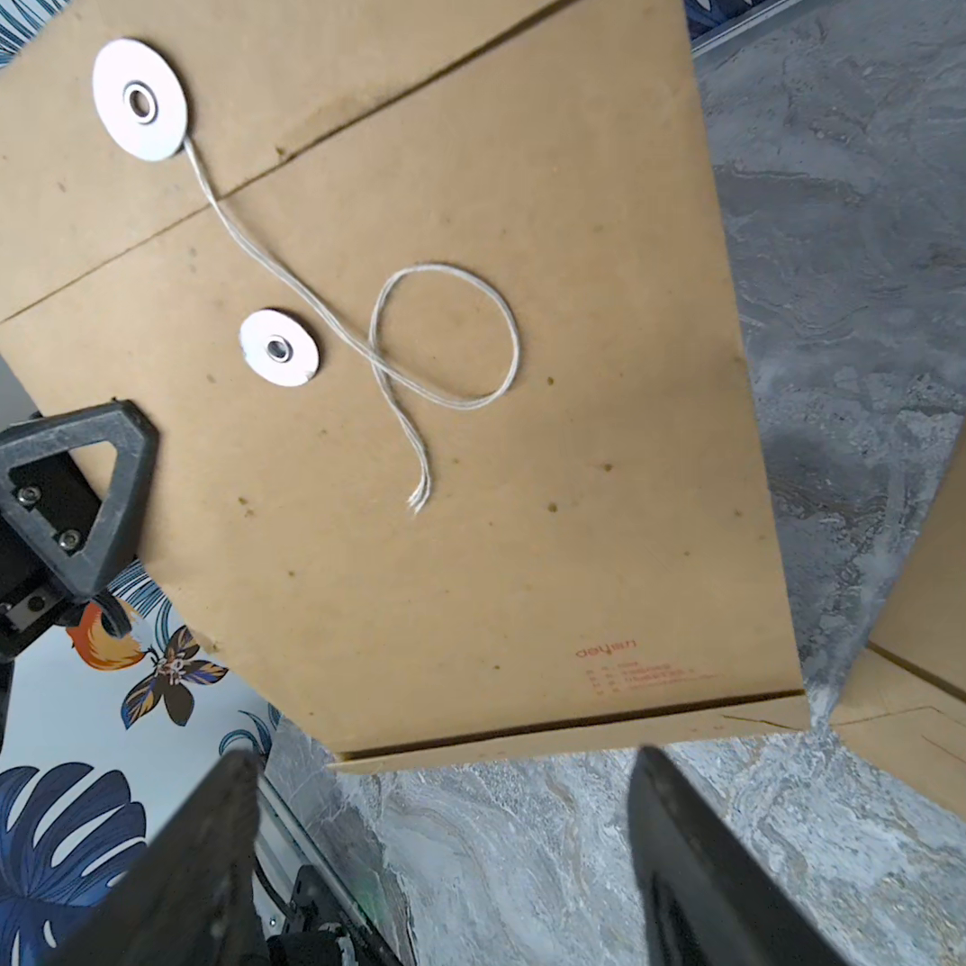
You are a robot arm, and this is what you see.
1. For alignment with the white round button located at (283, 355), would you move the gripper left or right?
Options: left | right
left
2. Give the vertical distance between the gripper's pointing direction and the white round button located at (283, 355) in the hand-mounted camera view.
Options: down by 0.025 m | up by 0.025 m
up by 0.025 m
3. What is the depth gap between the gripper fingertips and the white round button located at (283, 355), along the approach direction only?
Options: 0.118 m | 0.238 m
0.118 m
